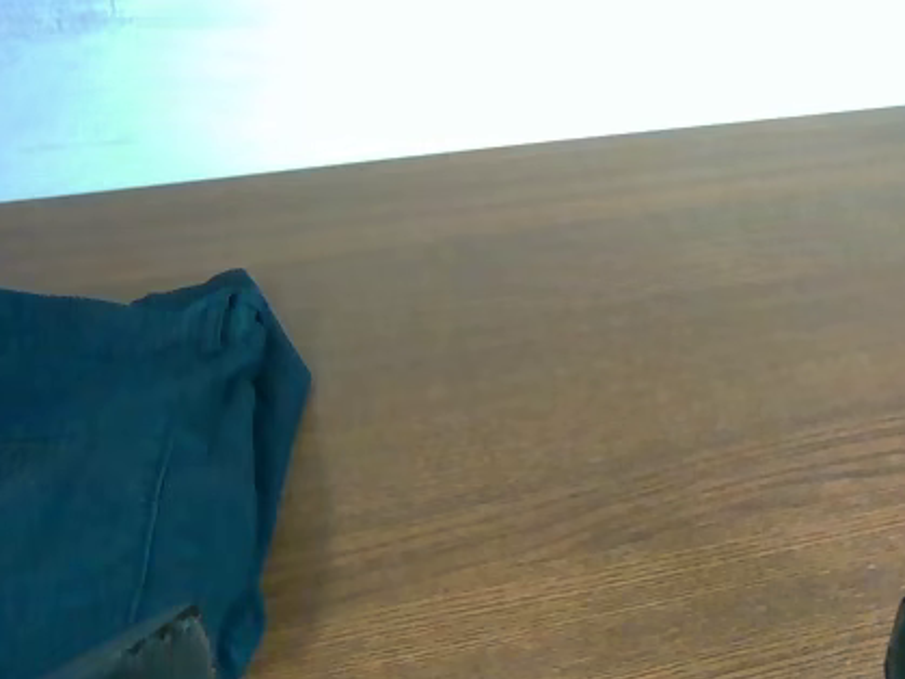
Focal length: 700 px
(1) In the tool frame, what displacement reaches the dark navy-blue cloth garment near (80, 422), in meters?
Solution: Left by 0.196 m / down by 0.066 m / forward by 0.181 m
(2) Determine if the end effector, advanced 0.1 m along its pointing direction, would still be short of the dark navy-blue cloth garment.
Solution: Yep
